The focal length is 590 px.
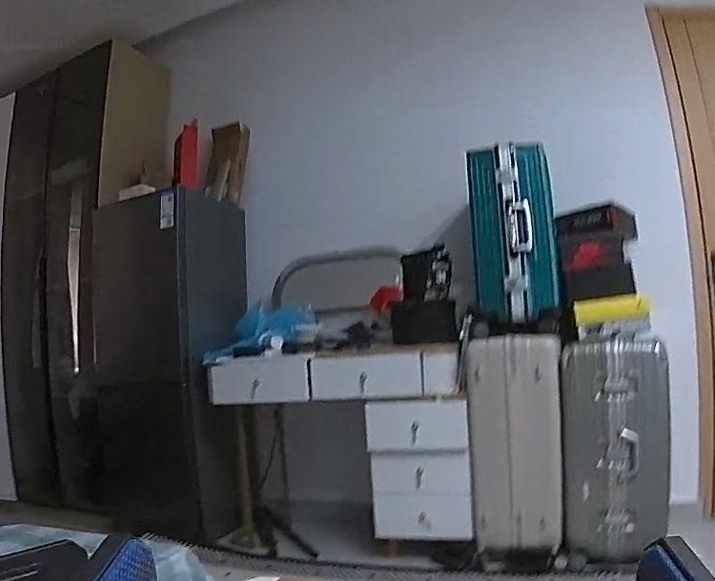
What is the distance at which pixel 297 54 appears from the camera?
282.4 cm

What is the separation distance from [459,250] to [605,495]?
116.7 centimetres

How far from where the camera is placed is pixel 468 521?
185.4 centimetres

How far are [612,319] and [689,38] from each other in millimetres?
1474

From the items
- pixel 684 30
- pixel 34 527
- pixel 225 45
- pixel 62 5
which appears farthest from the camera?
pixel 225 45

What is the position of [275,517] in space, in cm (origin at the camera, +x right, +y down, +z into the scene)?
(-36.8, 98.3, 240.6)

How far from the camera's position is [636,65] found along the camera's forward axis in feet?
7.440

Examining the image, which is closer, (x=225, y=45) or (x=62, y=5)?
(x=62, y=5)

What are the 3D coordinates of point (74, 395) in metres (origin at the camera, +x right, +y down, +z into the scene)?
(-1.376, 0.464, 2.567)

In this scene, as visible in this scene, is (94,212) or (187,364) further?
(94,212)

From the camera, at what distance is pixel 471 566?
182.2 cm

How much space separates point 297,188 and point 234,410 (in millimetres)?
1071

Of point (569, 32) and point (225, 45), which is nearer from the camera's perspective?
point (569, 32)

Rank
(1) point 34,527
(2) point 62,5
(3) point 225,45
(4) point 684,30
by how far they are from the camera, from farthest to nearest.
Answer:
(3) point 225,45 → (2) point 62,5 → (4) point 684,30 → (1) point 34,527

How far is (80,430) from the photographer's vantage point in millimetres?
2542

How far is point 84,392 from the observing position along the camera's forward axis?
2543mm

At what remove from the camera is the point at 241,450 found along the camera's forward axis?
2.366 metres

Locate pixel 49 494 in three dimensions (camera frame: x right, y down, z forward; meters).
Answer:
(-1.650, 1.008, 2.637)

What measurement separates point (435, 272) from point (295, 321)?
72.3 centimetres

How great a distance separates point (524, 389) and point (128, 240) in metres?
1.736

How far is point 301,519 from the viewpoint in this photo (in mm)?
2453

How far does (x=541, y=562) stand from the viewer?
5.669 ft

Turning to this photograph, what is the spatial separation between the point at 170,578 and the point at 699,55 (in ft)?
9.104
